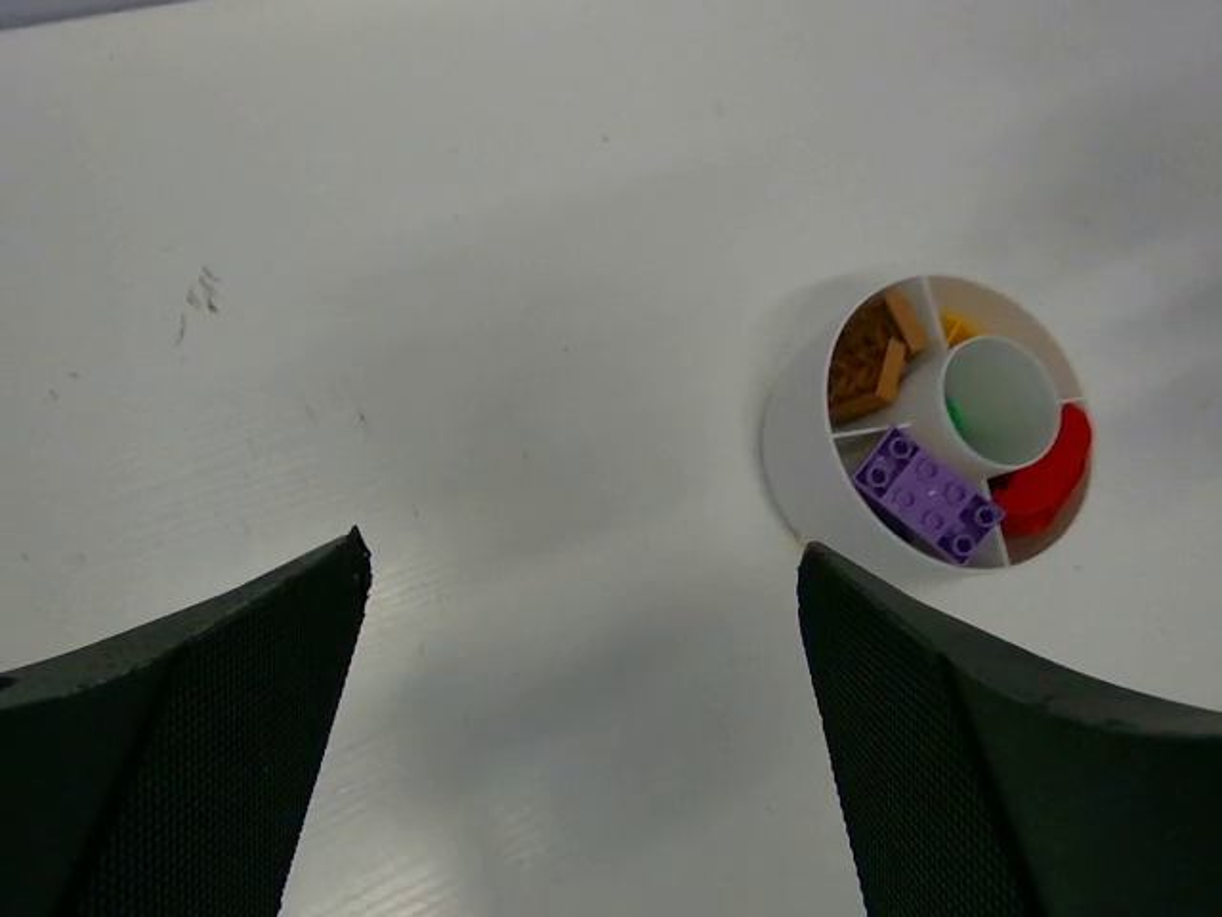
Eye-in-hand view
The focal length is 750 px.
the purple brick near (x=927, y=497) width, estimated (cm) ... 3
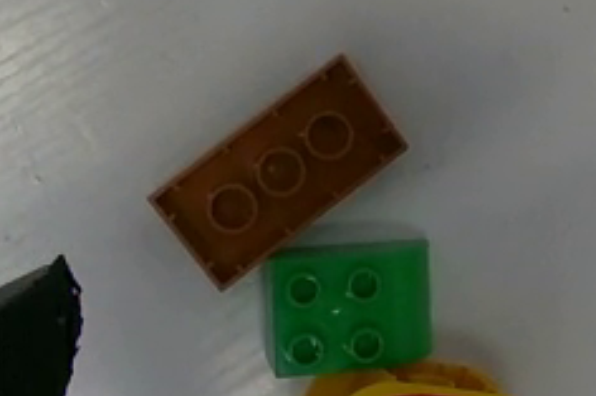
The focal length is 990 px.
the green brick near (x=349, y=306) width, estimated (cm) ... 4
